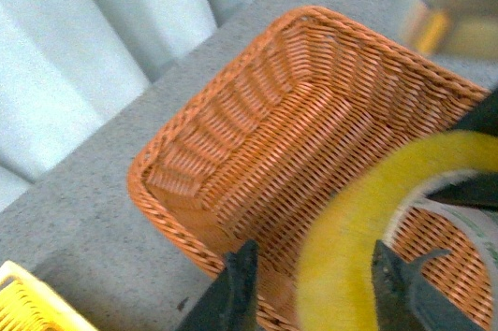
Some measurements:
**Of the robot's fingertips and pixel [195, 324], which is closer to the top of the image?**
the robot's fingertips

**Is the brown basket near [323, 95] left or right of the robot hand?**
right

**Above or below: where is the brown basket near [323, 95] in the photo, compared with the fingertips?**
above

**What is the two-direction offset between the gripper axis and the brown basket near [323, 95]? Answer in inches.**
right 1.5 inches, then down 1.6 inches

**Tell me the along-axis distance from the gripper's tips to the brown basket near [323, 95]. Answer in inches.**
11.2 inches

